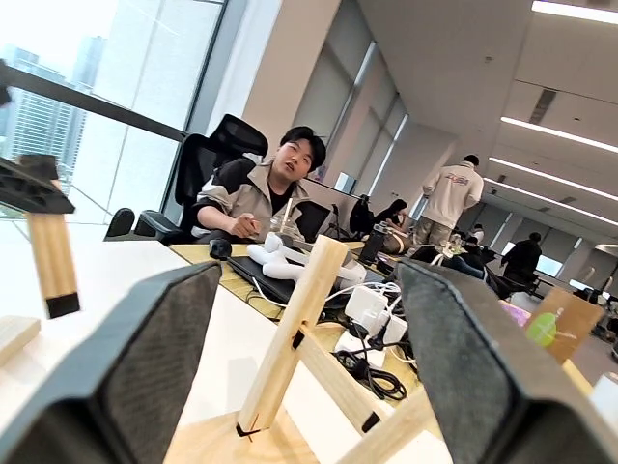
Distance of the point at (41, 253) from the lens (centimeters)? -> The camera is 22 centimeters from the point at (41, 253).
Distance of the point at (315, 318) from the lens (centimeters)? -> The camera is 31 centimeters from the point at (315, 318).
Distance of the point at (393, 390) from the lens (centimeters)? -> The camera is 50 centimeters from the point at (393, 390).
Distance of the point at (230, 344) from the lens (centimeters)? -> The camera is 45 centimeters from the point at (230, 344).
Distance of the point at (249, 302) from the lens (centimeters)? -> The camera is 62 centimeters from the point at (249, 302).
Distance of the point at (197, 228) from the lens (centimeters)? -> The camera is 128 centimeters from the point at (197, 228).
